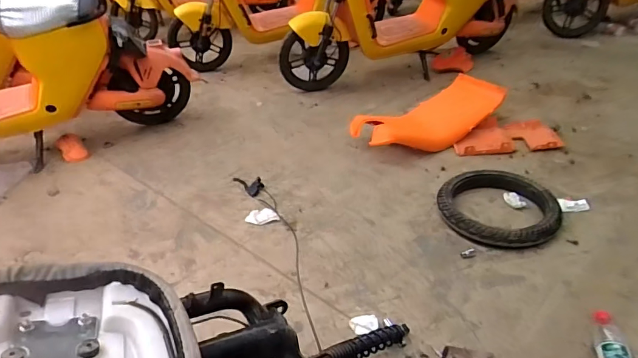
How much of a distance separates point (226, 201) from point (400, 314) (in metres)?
0.741

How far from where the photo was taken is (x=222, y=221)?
144.4 centimetres

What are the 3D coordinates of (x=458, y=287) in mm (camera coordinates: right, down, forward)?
(366, 286, 1118)

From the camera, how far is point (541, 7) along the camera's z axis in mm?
2084

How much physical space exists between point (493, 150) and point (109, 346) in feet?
4.343

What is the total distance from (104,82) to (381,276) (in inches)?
53.79

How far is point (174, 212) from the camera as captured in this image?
149.6cm

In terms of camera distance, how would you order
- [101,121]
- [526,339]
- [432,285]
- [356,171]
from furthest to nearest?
[101,121] > [356,171] > [432,285] > [526,339]

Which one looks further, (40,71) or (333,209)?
(40,71)

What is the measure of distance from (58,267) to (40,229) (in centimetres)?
116.2

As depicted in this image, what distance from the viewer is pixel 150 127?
2.012m

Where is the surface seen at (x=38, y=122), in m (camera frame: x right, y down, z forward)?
(-1.126, -0.228, 1.713)

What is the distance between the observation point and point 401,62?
6.874 ft

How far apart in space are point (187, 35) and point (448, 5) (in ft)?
4.542

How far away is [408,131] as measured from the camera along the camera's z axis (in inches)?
61.86

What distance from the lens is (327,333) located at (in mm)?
1057

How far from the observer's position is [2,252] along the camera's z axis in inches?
54.18

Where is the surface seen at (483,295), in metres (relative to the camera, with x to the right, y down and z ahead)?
(0.423, 0.298, 1.094)

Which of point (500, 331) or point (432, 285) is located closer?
point (500, 331)

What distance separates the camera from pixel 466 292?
110.7 centimetres

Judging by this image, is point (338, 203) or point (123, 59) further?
point (123, 59)

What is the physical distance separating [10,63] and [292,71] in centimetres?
135.3

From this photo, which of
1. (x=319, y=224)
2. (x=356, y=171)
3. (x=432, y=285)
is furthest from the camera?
(x=356, y=171)
